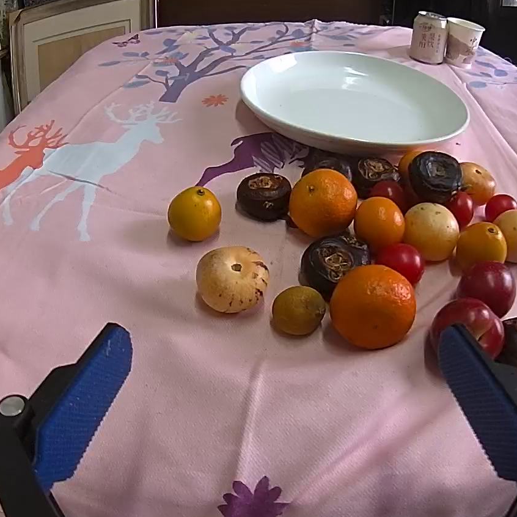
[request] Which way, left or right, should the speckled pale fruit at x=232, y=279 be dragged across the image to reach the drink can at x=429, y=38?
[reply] right
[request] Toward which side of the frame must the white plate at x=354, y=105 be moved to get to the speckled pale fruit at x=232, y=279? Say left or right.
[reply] left
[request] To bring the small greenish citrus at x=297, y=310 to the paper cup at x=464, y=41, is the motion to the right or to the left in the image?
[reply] right
